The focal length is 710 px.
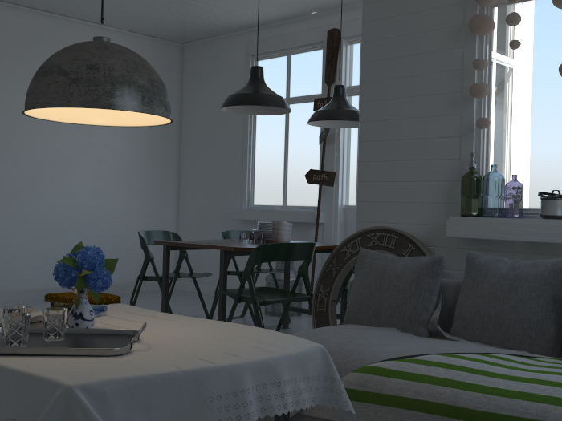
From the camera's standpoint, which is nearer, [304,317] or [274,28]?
[304,317]

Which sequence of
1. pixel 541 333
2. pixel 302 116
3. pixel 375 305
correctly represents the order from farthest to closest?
pixel 302 116, pixel 375 305, pixel 541 333

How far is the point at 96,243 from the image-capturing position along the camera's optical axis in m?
9.68

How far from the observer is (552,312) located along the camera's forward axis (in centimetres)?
370

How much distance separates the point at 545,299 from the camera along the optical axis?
12.3 ft

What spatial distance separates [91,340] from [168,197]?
7913 millimetres

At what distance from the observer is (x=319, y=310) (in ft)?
17.5

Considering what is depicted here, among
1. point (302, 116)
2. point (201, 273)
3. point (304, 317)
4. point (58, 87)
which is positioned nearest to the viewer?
point (58, 87)

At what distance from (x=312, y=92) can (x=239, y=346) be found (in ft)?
21.3

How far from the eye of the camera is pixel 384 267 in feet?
14.4

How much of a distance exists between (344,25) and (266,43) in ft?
4.33

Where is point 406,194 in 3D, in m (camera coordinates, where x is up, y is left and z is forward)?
(0.11, -0.88, 4.99)

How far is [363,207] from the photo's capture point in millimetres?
5254

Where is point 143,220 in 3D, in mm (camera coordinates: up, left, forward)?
(-149, 1974, 10208)

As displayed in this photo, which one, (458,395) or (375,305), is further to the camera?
(375,305)

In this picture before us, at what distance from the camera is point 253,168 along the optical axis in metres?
9.59

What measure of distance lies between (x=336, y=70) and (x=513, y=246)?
456 cm

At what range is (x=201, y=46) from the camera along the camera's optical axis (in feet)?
33.9

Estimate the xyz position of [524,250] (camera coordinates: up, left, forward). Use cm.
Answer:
(-25, -150, 438)

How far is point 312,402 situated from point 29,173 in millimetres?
7126

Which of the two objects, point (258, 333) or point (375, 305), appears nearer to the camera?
point (258, 333)

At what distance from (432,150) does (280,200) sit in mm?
4504

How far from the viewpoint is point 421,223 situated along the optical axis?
16.1 ft
